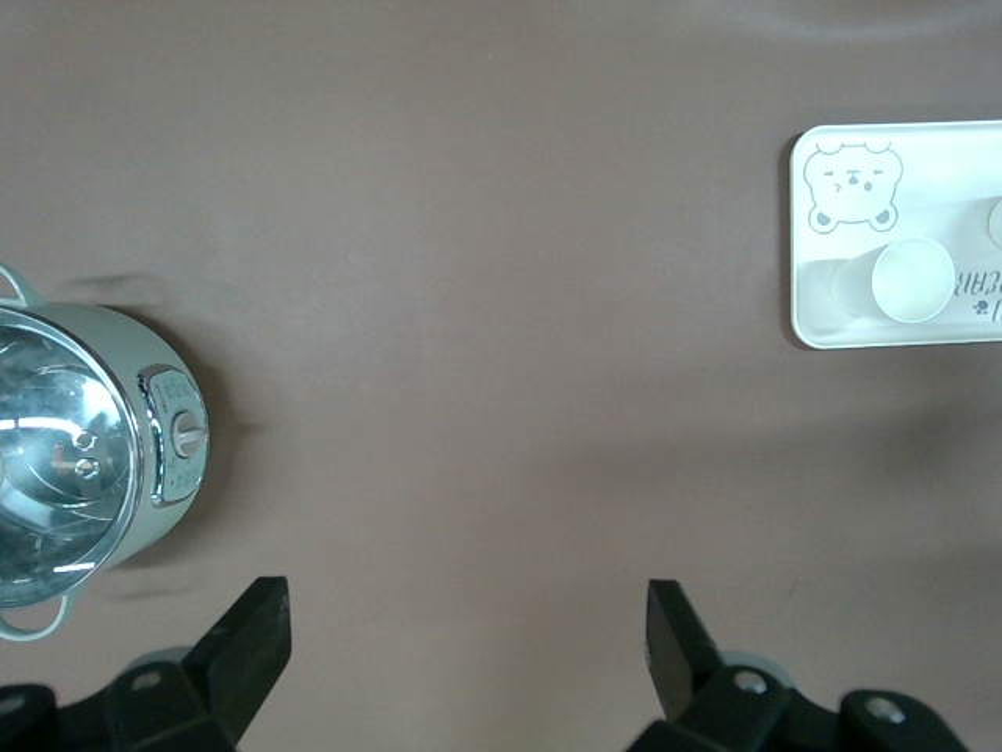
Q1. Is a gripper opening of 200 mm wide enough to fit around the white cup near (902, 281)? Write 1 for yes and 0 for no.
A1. 1

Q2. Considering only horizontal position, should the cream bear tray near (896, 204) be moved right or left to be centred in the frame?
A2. Left

